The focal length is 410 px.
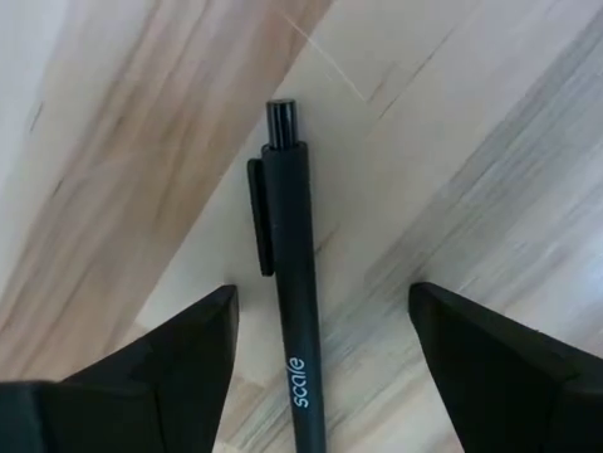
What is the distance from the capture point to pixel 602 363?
0.212 feet

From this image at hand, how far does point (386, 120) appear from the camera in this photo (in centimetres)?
9.0

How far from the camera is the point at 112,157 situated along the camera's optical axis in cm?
9.3

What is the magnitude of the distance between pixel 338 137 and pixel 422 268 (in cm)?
4.1

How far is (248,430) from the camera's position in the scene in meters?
0.13

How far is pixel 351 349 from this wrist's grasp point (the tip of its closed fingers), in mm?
18

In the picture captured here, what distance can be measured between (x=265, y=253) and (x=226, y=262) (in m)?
0.01

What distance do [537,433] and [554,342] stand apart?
0.02 metres

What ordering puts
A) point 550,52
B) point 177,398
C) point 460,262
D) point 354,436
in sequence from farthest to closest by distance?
point 354,436, point 460,262, point 550,52, point 177,398

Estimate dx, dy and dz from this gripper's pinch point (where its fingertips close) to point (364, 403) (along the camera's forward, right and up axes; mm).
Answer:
(16, 13, -34)

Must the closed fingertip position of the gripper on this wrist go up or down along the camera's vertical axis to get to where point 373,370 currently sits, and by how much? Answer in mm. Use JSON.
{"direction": "down", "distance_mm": 22}

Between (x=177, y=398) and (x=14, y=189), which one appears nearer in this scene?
(x=177, y=398)

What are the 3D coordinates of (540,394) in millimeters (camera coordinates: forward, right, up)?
(62, 36, -25)

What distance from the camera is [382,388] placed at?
0.12m

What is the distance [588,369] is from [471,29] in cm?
6.5

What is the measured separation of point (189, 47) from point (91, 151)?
33 millimetres

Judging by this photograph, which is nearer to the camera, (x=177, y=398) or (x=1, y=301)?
(x=177, y=398)

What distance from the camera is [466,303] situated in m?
0.09

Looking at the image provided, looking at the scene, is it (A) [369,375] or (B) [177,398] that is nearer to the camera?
(B) [177,398]

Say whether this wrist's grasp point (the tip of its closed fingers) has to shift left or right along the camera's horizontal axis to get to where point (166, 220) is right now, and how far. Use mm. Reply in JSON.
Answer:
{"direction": "left", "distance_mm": 40}

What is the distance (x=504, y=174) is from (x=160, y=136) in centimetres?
7.9

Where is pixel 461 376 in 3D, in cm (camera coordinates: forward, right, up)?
(8.4, 3.3, -3.1)

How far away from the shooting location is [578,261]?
10.5 centimetres

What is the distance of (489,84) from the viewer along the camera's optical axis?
8.7 centimetres

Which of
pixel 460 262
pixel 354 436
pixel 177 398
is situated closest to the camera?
pixel 177 398

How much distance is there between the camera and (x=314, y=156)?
9.3 centimetres

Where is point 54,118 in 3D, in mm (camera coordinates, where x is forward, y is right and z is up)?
(89, -55, 24)
